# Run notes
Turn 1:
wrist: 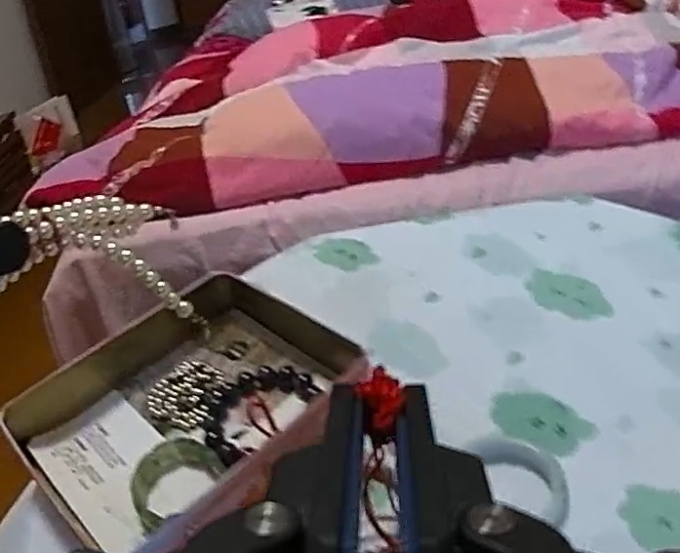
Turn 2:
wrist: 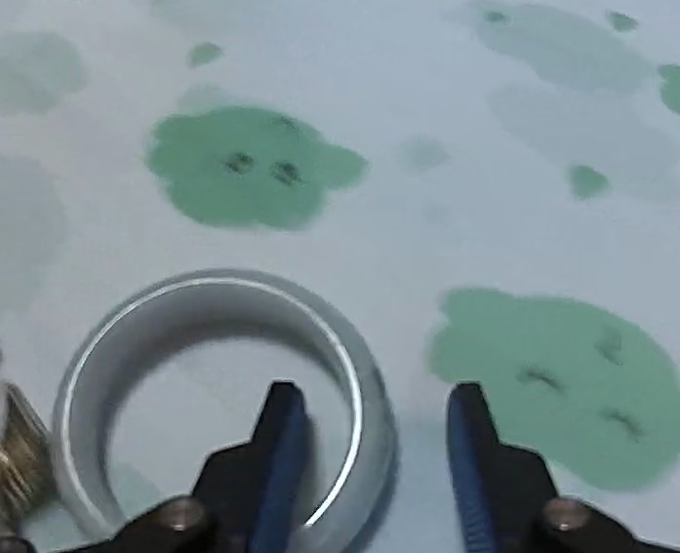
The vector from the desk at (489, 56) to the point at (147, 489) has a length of 0.17 m.
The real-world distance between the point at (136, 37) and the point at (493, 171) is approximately 0.14 m.
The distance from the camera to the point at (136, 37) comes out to 0.21 m.
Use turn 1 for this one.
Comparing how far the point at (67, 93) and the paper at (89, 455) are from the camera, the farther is the point at (67, 93).
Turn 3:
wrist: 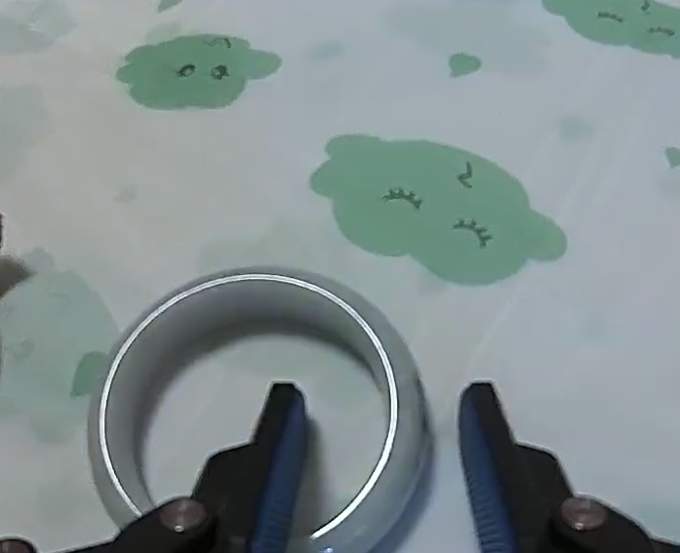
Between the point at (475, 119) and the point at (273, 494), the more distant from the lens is the point at (475, 119).
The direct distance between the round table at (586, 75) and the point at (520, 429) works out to 0.12 m.
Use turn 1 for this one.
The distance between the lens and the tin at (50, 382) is 0.35 m.
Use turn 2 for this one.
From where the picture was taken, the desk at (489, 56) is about 0.19 m away.
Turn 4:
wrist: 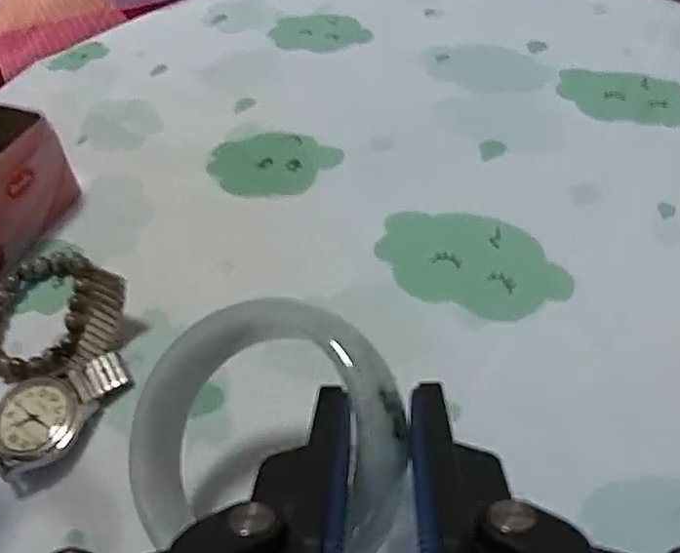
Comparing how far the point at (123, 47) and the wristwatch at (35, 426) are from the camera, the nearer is the wristwatch at (35, 426).
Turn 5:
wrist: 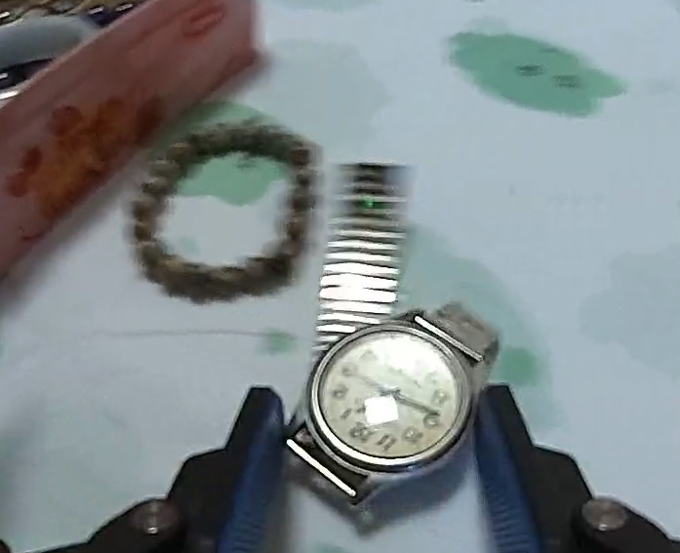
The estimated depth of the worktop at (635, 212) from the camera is 0.16 m.
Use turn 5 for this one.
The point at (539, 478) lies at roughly 0.08 m from the camera.
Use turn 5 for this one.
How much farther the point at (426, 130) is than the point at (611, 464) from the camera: 0.06 m.
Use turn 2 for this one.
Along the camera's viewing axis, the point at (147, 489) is 0.12 m out.
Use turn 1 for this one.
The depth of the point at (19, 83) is 2.81 m.
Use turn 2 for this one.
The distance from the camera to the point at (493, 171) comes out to 0.16 m.
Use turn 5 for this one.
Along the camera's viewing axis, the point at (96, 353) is 0.15 m out.
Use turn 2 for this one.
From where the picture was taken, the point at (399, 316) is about 0.14 m away.
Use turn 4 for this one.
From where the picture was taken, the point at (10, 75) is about 0.74 m away.
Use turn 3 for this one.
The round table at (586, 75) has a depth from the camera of 0.18 m.
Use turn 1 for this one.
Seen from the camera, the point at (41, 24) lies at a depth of 2.98 m.
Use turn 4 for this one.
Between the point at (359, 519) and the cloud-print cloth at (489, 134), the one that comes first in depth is the point at (359, 519).
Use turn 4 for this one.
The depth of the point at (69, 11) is 0.74 m.
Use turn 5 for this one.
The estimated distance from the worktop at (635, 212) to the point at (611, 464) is 0.08 m.
